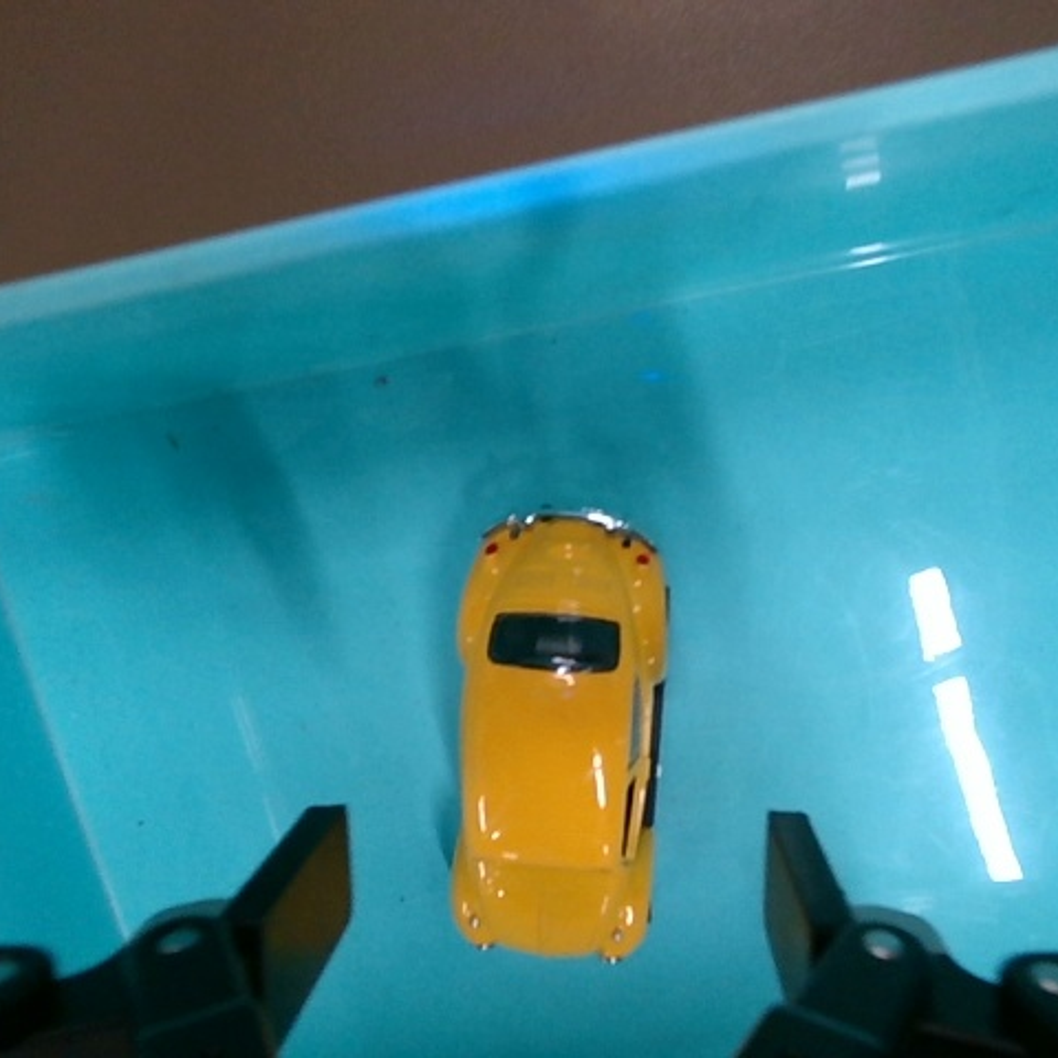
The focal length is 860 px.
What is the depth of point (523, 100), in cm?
18.0
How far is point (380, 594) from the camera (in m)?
0.20
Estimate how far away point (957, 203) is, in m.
0.17
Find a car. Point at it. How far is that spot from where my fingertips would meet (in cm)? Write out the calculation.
Where the fingertips would meet: pixel (564, 843), depth ≈ 16.4 cm
Car: pixel (558, 739), depth ≈ 17.4 cm
Forward = object depth − fingertip depth = 17.4 − 16.4 = 1.0 cm
Right of the fingertips ≈ -0.2 cm
Down from the fingertips ≈ -1.7 cm
Total distance = √(forward² + right² + down²) = √(1.0² + (-0.2)² + (-1.7)²) = 2.0 cm
